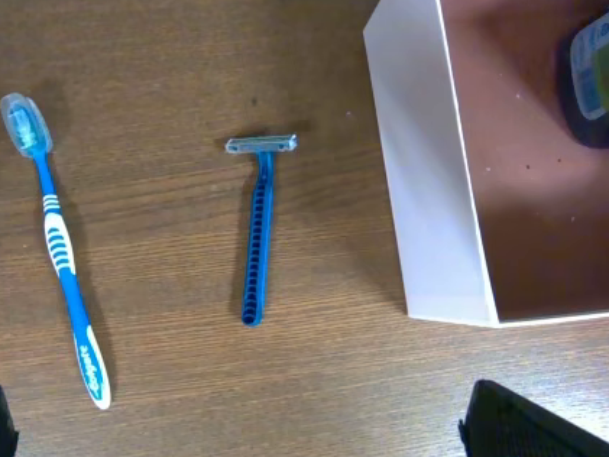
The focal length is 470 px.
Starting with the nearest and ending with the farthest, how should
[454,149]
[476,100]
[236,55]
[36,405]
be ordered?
[454,149], [36,405], [236,55], [476,100]

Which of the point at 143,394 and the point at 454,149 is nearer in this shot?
the point at 454,149

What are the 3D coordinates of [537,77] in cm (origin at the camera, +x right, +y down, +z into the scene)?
(15.4, -10.1, 33.9)

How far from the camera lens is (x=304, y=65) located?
0.312 metres

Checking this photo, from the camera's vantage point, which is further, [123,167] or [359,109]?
[359,109]

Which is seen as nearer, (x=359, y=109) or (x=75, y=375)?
(x=75, y=375)

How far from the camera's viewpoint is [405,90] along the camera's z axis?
26.7 centimetres

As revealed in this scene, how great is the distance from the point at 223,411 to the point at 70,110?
0.208m

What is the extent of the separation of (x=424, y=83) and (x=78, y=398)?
256mm

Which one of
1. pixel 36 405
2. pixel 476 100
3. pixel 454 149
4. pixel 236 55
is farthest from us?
pixel 476 100

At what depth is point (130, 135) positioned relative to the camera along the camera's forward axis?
0.933ft

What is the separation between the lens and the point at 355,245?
0.300 metres

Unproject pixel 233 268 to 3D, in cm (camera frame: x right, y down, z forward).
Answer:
(-4.4, 2.4, 28.4)

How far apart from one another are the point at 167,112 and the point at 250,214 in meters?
0.084

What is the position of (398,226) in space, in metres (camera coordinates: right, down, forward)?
(0.056, -0.001, 0.296)

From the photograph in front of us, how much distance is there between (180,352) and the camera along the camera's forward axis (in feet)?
0.888

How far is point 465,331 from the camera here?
0.998ft

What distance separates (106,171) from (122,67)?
0.069 m

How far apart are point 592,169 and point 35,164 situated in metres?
0.359

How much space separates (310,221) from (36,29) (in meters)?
0.214

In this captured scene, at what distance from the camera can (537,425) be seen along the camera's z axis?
0.256 ft

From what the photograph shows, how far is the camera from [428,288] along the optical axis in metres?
0.257

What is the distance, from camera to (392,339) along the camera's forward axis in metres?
0.295
